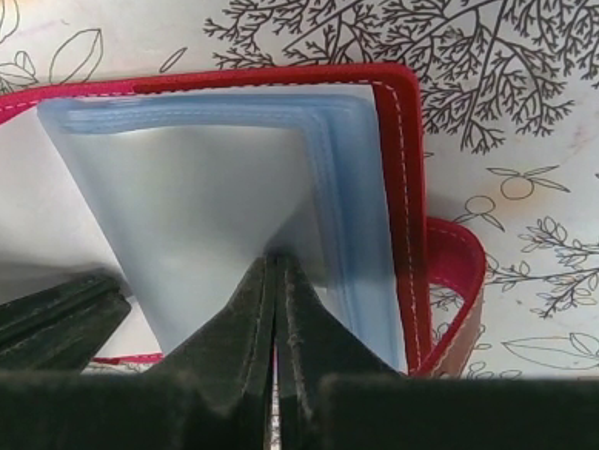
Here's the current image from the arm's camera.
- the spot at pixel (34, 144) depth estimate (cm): 14
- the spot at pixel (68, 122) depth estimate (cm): 13
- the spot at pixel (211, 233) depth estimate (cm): 15
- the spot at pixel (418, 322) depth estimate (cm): 16
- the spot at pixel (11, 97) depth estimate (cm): 13
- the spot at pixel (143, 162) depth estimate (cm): 14
